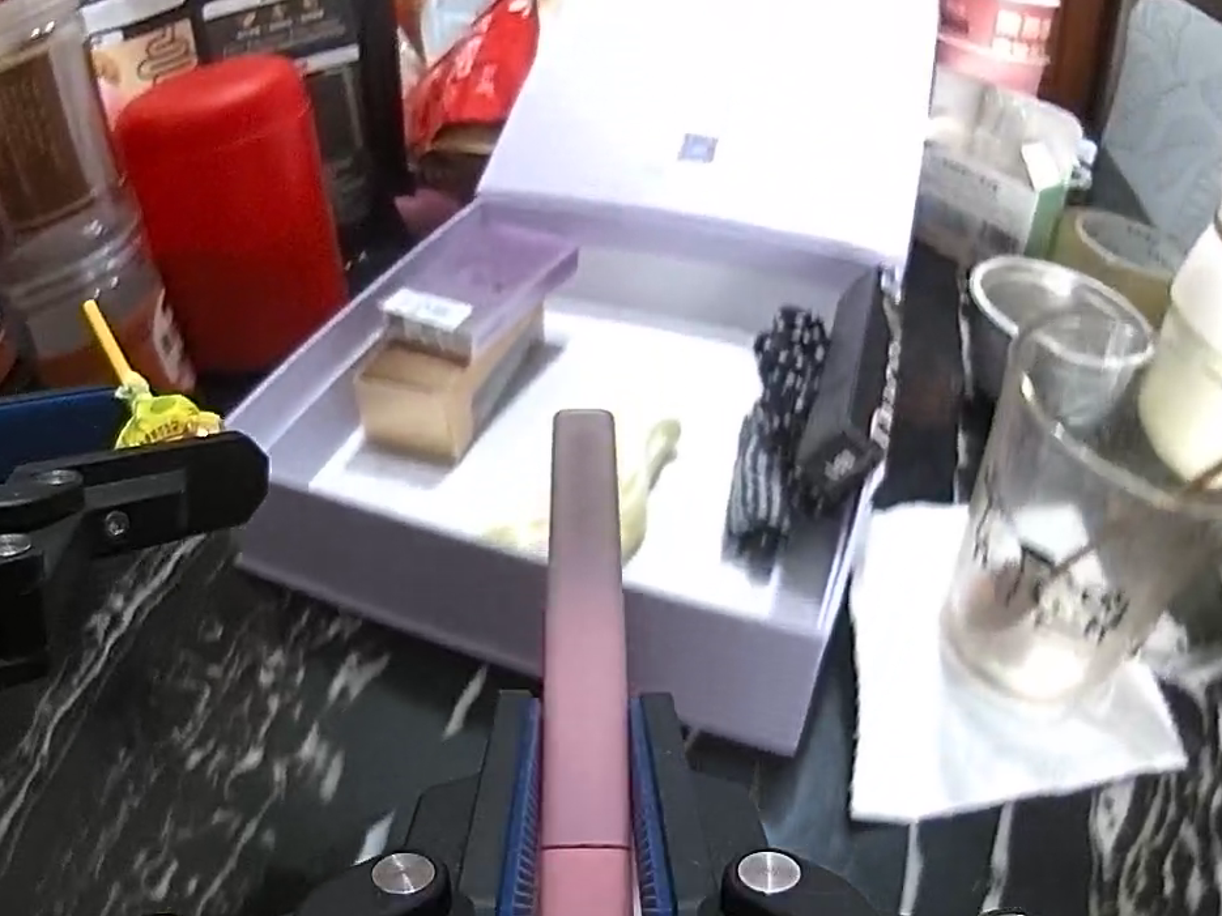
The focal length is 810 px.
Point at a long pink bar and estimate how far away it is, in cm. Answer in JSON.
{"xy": [583, 881], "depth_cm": 9.4}
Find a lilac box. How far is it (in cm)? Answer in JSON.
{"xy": [720, 114], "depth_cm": 37.7}
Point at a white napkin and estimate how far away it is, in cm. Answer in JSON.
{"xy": [939, 745], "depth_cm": 23.2}
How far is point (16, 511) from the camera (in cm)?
9.3
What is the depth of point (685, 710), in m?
0.243
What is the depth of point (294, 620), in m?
0.282
